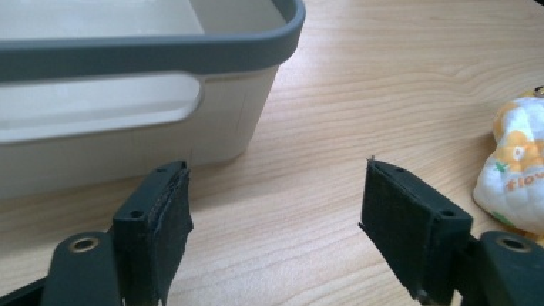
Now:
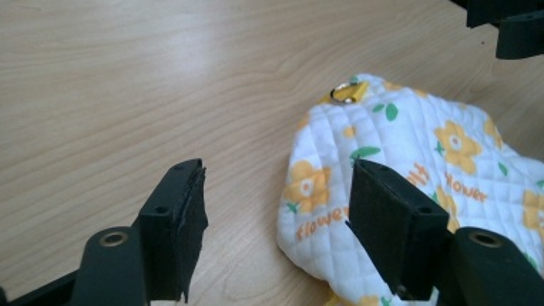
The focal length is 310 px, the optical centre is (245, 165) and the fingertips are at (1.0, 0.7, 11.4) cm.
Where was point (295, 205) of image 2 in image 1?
[503, 166]
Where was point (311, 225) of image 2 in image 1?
[525, 179]
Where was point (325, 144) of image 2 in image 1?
[539, 123]
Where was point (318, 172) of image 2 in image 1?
[530, 143]
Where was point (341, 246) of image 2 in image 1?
out of view
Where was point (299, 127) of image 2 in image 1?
[510, 108]
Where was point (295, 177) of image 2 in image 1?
[510, 142]
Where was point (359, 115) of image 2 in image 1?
out of view
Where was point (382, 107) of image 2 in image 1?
out of view
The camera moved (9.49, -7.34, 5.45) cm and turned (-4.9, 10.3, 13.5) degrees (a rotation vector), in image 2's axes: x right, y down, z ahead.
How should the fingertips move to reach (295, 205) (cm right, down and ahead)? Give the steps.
Match in image 1: (503, 166)
Lens distortion: small
Corrected for the turn = (503, 166) rotated by (4.9, -10.3, -13.5) degrees = (414, 93)
Shift in x = 414 − 295 = 119 px
Pixels from centre = 414 − 245 = 169 px
Depth = (focal length × move right − pixels from centre × move ahead) / shift = (310 × 9.49 − 169 × 5.45) / 119 = (2941.9 − 921.05) / 119 = 2020.85 / 119 = 17.0 cm
Right of the camera = (x − centre x) × depth / focal length = (295 − 245) × 17.0 / 310 = 2.7 cm
Down from the camera = (y − centre y) × depth / focal length = (205 − 165) × 17.0 / 310 = 2.2 cm
Offset = (right, down, depth) − fingertips = (2.7, 2.2, 17.0) − (1.0, 0.7, 11.4) = (1.7, 1.5, 5.6) cm
If I closed now, would that point be between the fingertips? no
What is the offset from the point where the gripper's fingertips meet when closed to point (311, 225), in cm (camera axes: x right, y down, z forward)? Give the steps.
Match in image 1: (525, 179)
Lens distortion: small
Corrected for the turn = (525, 179) rotated by (4.9, -10.3, -13.5) degrees = (433, 101)
Shift in y = 101 − 225 = -124 px
Pixels from centre = 101 − 165 = -64 px
Depth = (focal length × move down − pixels from centre × move ahead) / shift = (310 × (-7.34) − (-64) × 5.45) / (-124) = (-2275.4 − (-348.8)) / (-124) = -1926.6 / (-124) = 15.5 cm
Right of the camera = (x − centre x) × depth / focal length = (311 − 245) × 15.5 / 310 = 3.3 cm
Down from the camera = (y − centre y) × depth / focal length = (225 − 165) × 15.5 / 310 = 3.0 cm
Offset = (right, down, depth) − fingertips = (3.3, 3.0, 15.5) − (1.0, 0.7, 11.4) = (2.3, 2.3, 4.1) cm
If I closed now, would that point be between the fingertips? no
